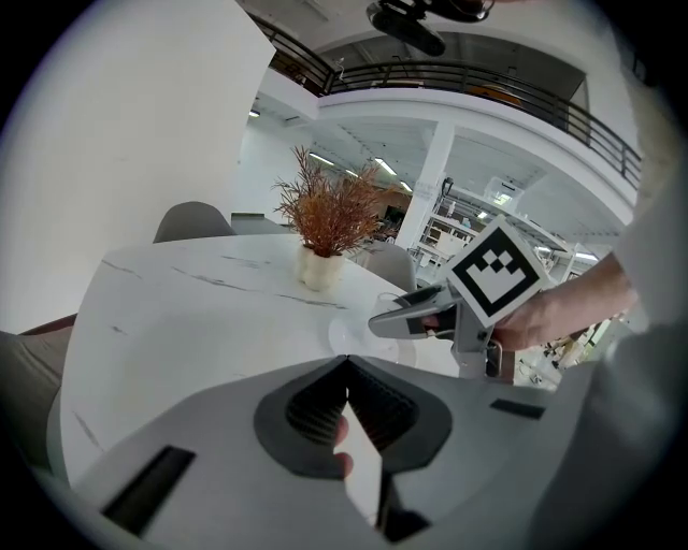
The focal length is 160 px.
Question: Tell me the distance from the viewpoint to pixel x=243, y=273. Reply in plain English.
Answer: Maybe 0.32 metres.

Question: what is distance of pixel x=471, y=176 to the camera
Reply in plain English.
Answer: Approximately 2.67 metres.

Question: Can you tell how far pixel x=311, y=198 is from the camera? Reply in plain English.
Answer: It's about 0.26 metres away.

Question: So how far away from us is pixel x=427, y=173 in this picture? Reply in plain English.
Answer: The depth is 1.68 metres.

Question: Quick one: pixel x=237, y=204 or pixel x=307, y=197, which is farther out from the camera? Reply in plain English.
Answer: Pixel x=237, y=204 is the more distant one.

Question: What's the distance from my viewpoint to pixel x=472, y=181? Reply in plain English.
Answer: Roughly 2.80 metres.

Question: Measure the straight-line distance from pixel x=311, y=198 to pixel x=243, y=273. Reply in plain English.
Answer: Around 0.21 metres.

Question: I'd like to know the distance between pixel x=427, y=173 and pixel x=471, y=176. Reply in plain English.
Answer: Roughly 2.19 metres in a straight line.

